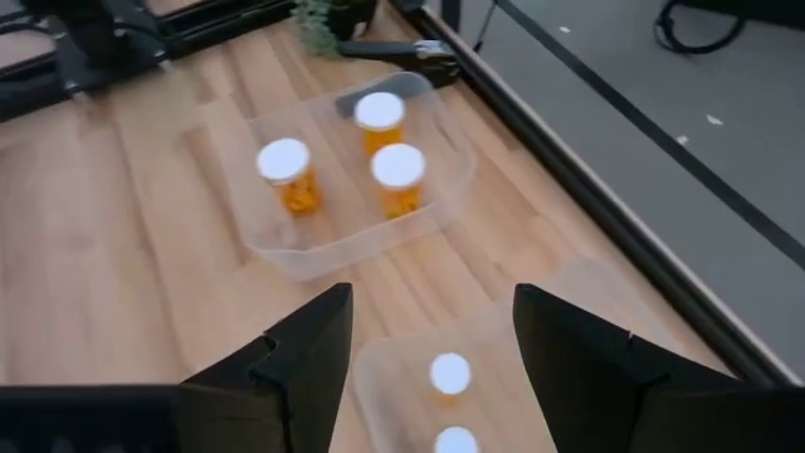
- Which direction, right or left, must x grow across the image so that the bottle near (283, 157) gets a larger x than the round white cap near (450, 375)?
- Left.
- Measuring distance in pixels from the image's bottom edge, which of the round white cap near (450, 375) or the bottle near (283, 157) is farther?
- The bottle.
- With a dark bar growing down from the image's top, would the round white cap near (450, 375) stay uncovered longer than the bottle near (283, 157)?
- Yes.
- Of the round white cap near (450, 375) or the bottle near (283, 157), which would a left-moving sweep hit last?
- The bottle.
